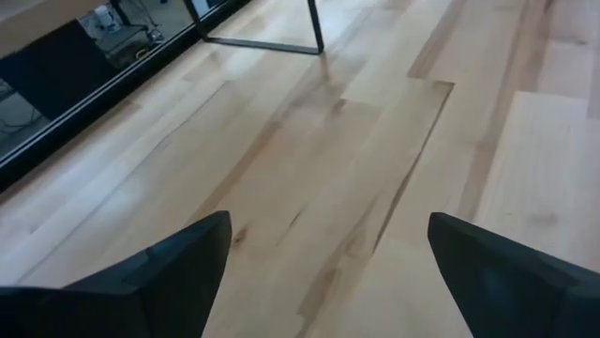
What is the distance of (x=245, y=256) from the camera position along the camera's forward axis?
0.20m

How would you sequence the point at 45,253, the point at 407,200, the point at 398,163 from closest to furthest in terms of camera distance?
the point at 407,200, the point at 398,163, the point at 45,253

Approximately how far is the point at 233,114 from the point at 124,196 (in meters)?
0.12

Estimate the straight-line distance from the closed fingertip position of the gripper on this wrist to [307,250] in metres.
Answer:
0.09

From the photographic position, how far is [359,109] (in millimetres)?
263

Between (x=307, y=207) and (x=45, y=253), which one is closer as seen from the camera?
(x=307, y=207)

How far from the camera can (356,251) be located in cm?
18.1

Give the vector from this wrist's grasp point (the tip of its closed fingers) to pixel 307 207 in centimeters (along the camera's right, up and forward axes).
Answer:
(-0.7, -0.6, 10.1)

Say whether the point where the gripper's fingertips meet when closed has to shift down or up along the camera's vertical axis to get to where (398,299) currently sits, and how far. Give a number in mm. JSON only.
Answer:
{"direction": "down", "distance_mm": 48}

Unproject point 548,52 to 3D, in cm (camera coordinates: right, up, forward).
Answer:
(20.7, 10.1, 25.2)

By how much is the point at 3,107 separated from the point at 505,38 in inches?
123.80

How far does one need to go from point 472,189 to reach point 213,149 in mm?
209

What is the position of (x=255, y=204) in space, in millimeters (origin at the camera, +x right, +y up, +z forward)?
(-35, -23, 223)

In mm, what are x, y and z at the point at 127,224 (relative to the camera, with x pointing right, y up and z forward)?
(-140, -42, 240)

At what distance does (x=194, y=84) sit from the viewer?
0.36 m

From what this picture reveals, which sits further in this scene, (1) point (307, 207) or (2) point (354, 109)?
(2) point (354, 109)

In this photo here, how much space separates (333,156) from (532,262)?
0.17 m

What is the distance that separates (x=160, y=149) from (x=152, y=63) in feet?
0.59

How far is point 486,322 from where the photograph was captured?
0.257 feet

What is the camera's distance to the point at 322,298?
6.62 inches

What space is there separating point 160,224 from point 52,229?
10.9 cm

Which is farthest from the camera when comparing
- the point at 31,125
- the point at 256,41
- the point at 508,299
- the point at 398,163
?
the point at 31,125

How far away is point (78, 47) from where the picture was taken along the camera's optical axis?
201.8cm

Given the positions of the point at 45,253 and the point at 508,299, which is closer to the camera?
the point at 508,299

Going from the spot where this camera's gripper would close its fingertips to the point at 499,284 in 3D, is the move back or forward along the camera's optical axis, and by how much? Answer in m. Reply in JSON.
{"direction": "back", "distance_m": 0.036}

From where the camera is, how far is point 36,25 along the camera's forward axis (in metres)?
0.14

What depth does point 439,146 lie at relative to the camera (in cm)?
21.7
